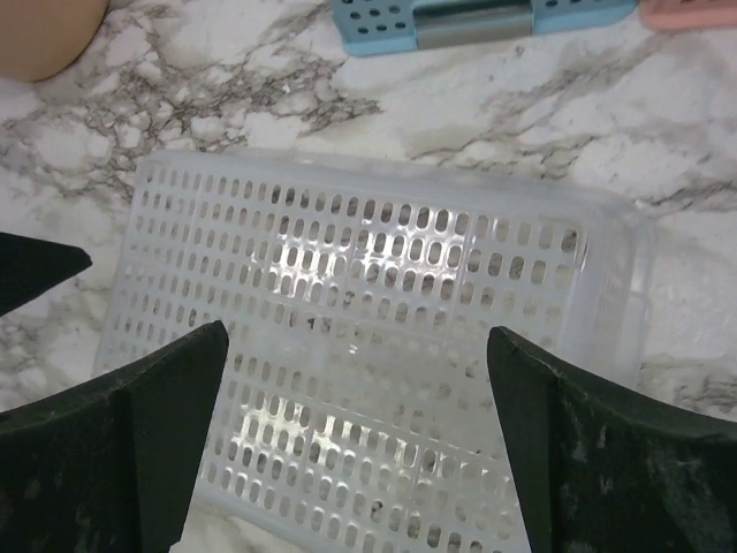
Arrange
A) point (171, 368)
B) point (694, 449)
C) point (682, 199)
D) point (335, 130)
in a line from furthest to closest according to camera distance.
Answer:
point (335, 130) > point (682, 199) > point (171, 368) > point (694, 449)

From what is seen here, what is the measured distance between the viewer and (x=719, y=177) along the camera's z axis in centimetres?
26.4

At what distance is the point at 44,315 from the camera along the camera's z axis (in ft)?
1.482

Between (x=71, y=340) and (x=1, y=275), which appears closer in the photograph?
(x=1, y=275)

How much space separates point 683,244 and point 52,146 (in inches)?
22.68

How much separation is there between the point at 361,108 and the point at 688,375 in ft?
0.933

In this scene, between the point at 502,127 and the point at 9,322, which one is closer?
the point at 502,127

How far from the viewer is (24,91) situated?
0.497 metres

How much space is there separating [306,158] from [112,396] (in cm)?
29.9

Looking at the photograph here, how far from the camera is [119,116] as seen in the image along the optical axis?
44.2cm

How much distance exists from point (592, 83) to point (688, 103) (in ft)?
0.186

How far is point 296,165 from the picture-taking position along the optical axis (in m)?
0.366

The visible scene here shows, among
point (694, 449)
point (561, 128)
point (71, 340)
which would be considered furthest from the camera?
point (71, 340)

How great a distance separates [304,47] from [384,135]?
0.111 metres

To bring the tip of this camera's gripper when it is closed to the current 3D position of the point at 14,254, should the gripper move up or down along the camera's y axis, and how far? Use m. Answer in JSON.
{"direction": "up", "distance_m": 0.033}

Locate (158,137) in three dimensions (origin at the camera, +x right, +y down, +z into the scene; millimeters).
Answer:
(-201, -134, 421)

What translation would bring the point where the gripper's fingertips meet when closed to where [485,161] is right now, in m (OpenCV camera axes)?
(0.084, -0.101, 0.164)

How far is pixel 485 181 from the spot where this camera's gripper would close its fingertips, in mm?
203

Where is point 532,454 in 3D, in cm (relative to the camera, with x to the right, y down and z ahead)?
(3.8, 4.2, 10.7)

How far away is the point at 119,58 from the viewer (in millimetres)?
450

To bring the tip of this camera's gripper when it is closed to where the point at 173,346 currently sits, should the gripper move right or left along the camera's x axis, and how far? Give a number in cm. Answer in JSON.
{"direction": "left", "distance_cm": 4.9}

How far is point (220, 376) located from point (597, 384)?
110 mm

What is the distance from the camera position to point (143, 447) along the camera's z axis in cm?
9.8

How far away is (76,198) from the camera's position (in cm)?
45.2

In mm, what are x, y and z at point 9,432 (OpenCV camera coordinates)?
(-55, 23, 67)

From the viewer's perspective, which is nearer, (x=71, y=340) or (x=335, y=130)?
(x=335, y=130)

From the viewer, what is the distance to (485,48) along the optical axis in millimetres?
321
